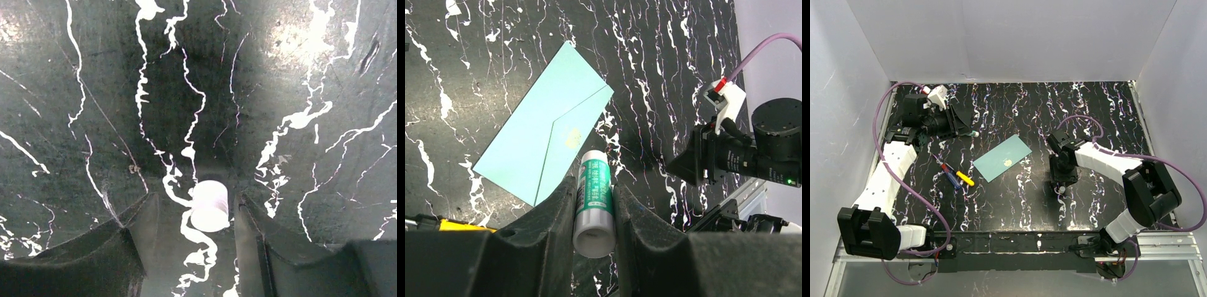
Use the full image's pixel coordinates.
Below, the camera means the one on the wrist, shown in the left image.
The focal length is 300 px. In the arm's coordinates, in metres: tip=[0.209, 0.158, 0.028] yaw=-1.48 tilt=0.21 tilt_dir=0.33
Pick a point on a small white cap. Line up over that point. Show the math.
Small white cap: pixel (209, 206)
Where the gripper would land: (196, 176)
Error right in the image: about 0.008 m
Error up in the image: about -0.005 m
Image right, in the arm's axes = (cos(yaw), sin(yaw)) = (cos(-1.48), sin(-1.48)) = (0.091, -0.996)
Image up, in the arm's axes = (-sin(yaw), cos(yaw)) = (0.996, 0.091)
Move = error right * image right + error up * image up = 0.008 * (0.091, -0.996) + (-0.005) * (0.996, 0.091) = (-0.004, -0.008) m
Goal = tip + move = (0.209, 0.158) + (-0.004, -0.008) = (0.205, 0.150) m
Distance to move = sqrt((-0.004)^2 + (-0.008)^2) = 0.009 m
Already lined up (within 0.02 m)? 0.009 < 0.02, so yes
